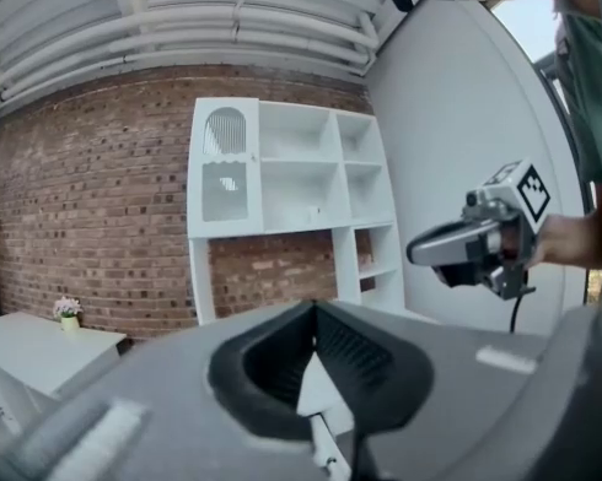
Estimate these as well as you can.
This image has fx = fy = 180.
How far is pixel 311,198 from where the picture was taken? About 41.8 in
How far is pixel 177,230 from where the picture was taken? About 36.3 in
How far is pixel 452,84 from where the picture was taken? About 25.1 in
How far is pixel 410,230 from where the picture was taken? About 48.0 in
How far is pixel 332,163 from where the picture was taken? About 33.7 in
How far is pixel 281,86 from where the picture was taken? About 42.1 in
